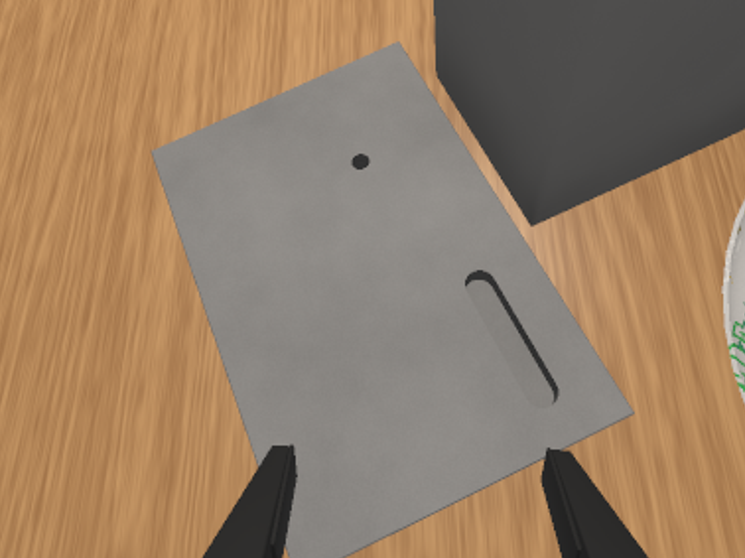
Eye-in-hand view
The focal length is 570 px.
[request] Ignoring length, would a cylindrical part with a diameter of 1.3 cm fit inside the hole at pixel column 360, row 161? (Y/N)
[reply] N
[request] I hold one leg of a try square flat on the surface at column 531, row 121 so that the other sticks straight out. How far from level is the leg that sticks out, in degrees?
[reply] 0
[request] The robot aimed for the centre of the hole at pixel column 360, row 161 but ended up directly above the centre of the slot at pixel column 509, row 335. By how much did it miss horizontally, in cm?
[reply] 8.8
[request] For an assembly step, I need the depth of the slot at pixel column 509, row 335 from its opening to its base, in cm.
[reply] 0.9
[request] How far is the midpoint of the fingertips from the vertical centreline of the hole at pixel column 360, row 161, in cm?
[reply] 11.6
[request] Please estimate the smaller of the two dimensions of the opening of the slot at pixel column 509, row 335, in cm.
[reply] 1.1
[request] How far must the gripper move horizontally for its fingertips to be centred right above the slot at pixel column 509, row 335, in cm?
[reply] 5.1
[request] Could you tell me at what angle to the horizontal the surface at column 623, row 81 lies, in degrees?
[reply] 90
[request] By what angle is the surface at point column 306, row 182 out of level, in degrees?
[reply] 0
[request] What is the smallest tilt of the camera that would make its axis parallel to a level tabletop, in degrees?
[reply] 68
